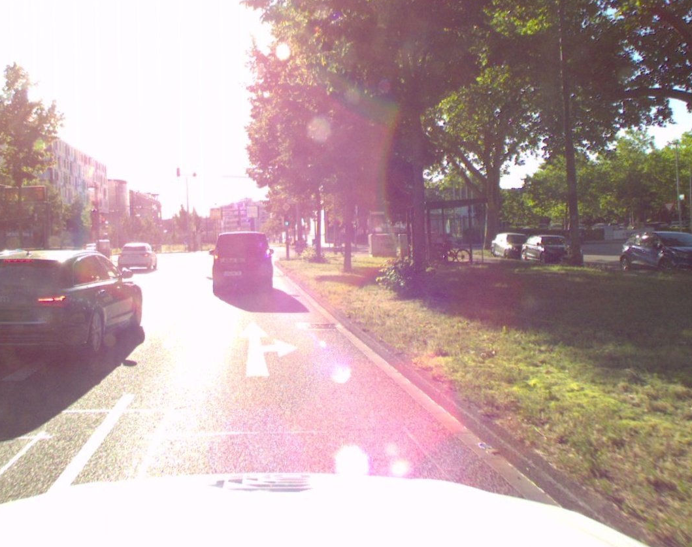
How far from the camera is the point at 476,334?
9211 millimetres

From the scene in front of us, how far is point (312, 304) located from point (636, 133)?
89.2 ft

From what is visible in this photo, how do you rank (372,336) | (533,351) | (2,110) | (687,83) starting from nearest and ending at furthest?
1. (533,351)
2. (372,336)
3. (2,110)
4. (687,83)

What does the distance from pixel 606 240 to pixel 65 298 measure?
6555cm

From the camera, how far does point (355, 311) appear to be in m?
12.7

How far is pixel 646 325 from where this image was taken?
31.8 ft

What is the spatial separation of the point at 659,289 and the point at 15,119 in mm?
20137

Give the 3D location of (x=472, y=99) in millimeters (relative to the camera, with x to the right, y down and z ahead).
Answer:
(4281, -6106, 22936)

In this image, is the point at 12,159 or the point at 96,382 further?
the point at 12,159

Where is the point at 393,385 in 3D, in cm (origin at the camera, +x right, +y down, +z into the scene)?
(46, 119, 716)

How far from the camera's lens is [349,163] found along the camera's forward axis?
21.3 meters

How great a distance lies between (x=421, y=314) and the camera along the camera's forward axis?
38.5 ft

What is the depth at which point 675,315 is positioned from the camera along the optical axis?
10.3 m

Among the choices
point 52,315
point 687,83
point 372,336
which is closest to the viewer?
point 52,315

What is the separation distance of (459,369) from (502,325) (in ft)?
9.94

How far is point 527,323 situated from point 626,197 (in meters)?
60.9

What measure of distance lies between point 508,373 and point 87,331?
5122mm

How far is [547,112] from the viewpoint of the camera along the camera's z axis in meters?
30.3

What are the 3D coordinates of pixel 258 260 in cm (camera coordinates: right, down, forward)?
(-253, -37, 1733)

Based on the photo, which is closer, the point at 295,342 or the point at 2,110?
the point at 295,342

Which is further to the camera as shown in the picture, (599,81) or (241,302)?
(599,81)

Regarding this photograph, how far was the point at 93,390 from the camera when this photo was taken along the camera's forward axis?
6.59 m

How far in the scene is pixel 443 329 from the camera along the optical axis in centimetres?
982
